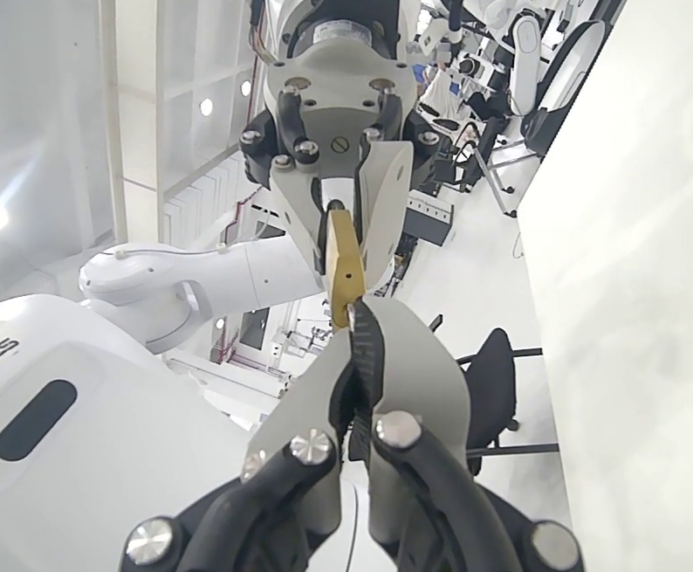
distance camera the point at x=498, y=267 3087 mm
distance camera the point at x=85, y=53 3465 mm
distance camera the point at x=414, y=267 5541 mm
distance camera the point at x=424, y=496 70 mm
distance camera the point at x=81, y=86 3521 mm
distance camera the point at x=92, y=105 3687 mm
